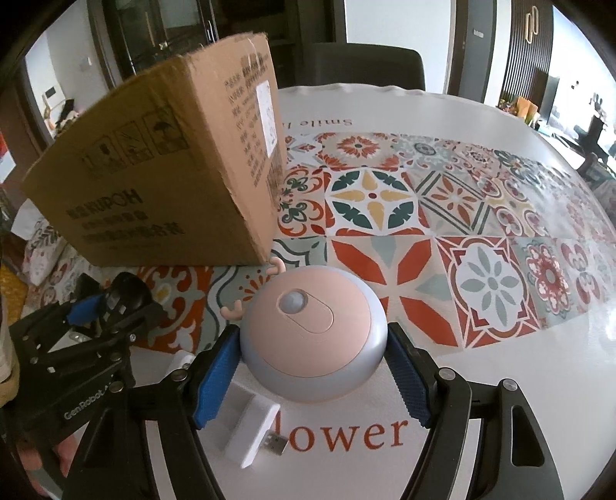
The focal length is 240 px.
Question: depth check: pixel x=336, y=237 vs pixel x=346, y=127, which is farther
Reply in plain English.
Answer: Pixel x=346, y=127 lies farther out.

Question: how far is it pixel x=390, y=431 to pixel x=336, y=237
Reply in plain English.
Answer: Estimated: 14.7 cm.

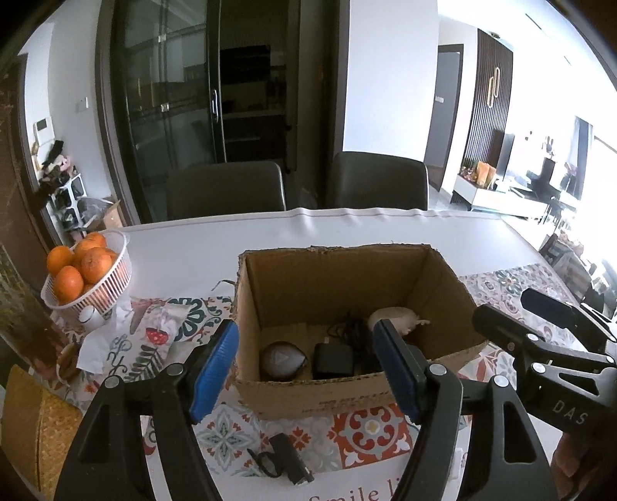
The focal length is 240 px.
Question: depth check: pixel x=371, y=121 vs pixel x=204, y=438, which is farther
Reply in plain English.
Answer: Pixel x=371, y=121 lies farther out.

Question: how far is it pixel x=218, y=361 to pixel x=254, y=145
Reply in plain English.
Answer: Estimated: 247.6 cm.

